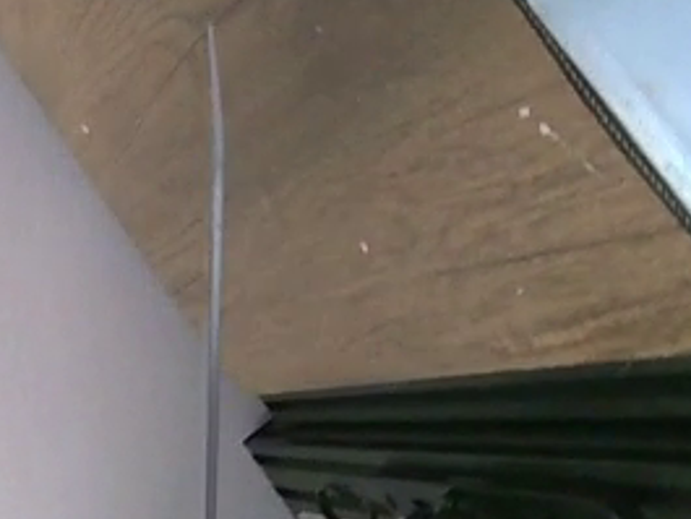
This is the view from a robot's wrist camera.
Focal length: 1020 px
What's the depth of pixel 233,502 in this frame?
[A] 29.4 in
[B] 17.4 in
[A] 29.4 in

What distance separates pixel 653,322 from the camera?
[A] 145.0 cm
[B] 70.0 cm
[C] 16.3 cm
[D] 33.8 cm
[D] 33.8 cm

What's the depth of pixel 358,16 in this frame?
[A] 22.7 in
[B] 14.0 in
[B] 14.0 in

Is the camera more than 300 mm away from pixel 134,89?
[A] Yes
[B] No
[A] Yes

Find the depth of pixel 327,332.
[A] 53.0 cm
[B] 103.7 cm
[A] 53.0 cm

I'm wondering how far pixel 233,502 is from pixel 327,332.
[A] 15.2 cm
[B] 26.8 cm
[B] 26.8 cm

